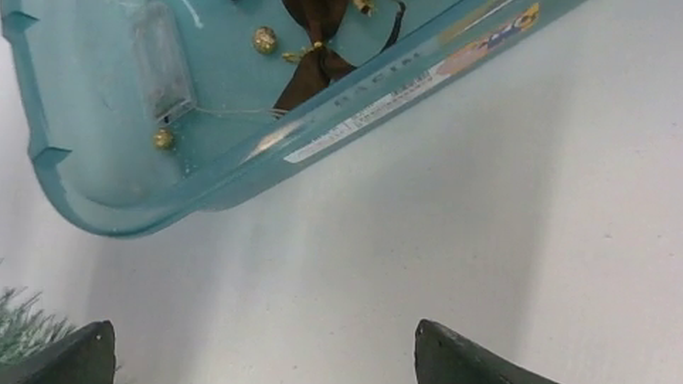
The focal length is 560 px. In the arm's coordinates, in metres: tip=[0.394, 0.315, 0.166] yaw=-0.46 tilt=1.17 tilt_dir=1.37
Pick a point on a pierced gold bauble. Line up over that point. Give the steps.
Pierced gold bauble: pixel (265, 38)
Where the gripper would land: (421, 357)
Error right in the picture: about -0.072 m
Error up in the picture: about 0.185 m
Picture right, in the arm's axes = (cos(yaw), sin(yaw)) = (cos(-0.46), sin(-0.46)) = (0.896, -0.444)
Picture up, in the arm's axes = (-sin(yaw), cos(yaw)) = (0.444, 0.896)
Move = error right * picture right + error up * picture up = -0.072 * (0.896, -0.444) + 0.185 * (0.444, 0.896) = (0.018, 0.198) m
Goal = tip + move = (0.394, 0.315) + (0.018, 0.198) = (0.412, 0.513) m
Distance to move = sqrt(0.018^2 + 0.198^2) = 0.199 m
Lined up before moving (within 0.02 m)? 0.199 >= 0.02, so no
